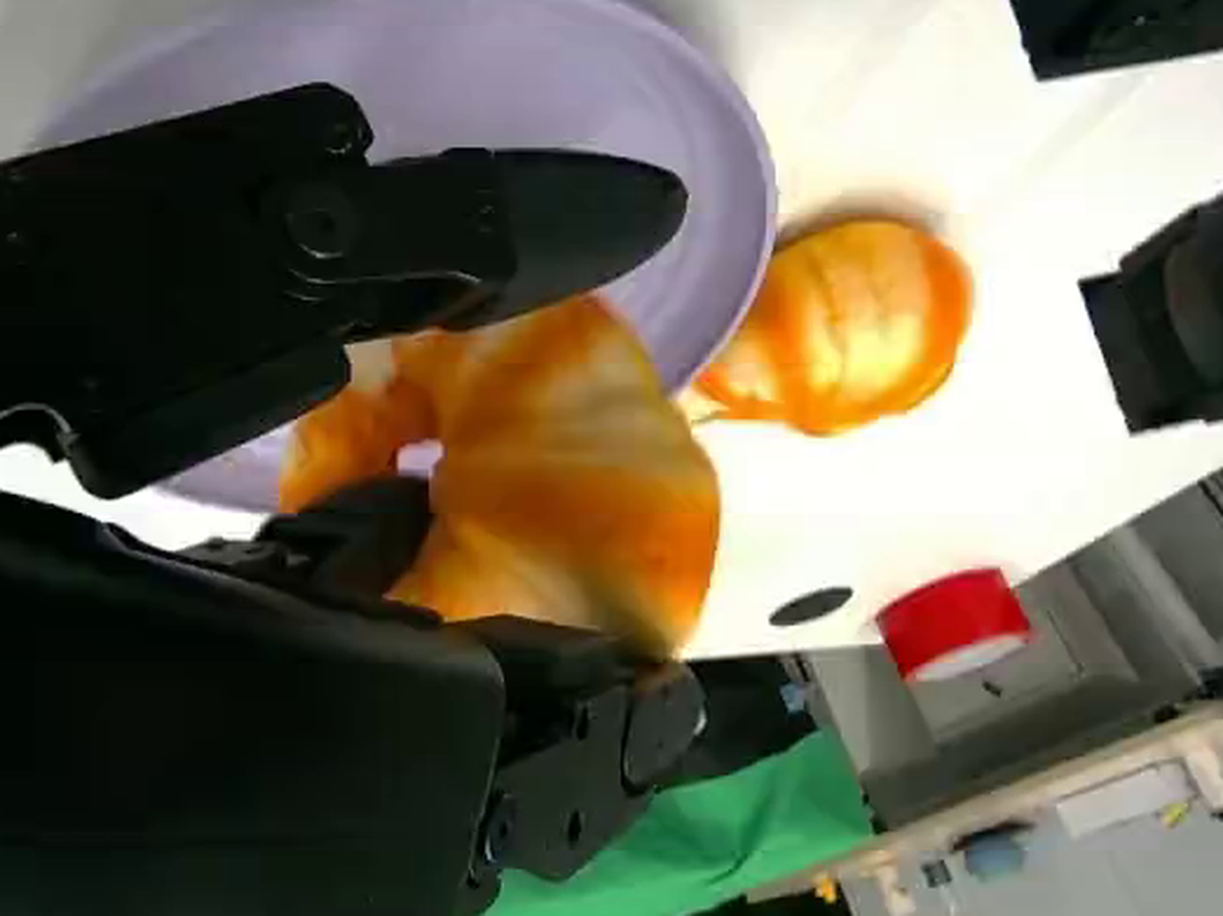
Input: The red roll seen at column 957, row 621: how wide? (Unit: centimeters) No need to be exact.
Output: 10 centimeters
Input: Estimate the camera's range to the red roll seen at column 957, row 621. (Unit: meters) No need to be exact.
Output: 0.61 meters
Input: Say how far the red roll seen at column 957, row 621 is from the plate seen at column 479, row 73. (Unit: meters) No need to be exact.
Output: 0.55 meters
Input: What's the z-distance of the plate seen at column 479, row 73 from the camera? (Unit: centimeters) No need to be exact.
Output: 20 centimeters
